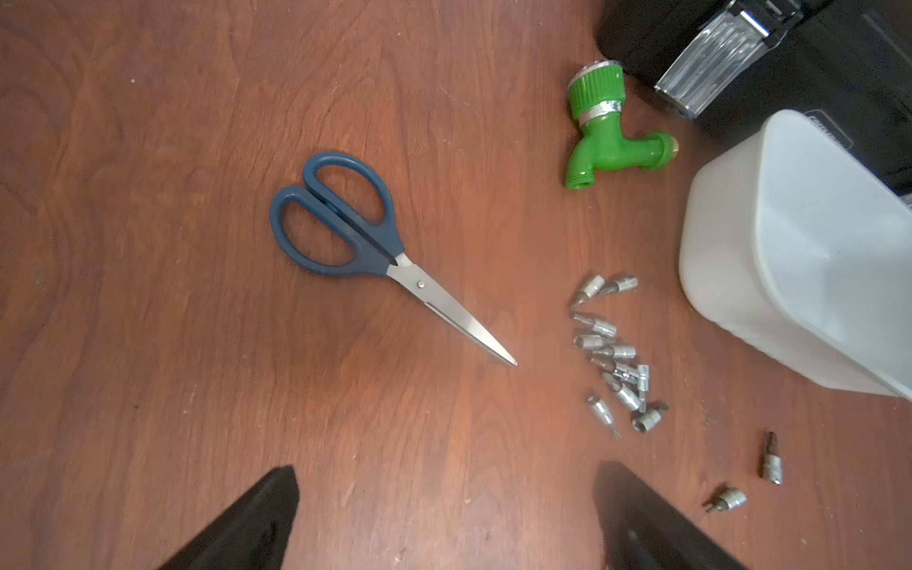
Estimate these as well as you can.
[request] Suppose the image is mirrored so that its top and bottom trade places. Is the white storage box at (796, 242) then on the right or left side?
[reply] right
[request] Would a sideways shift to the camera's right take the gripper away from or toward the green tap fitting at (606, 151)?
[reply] toward
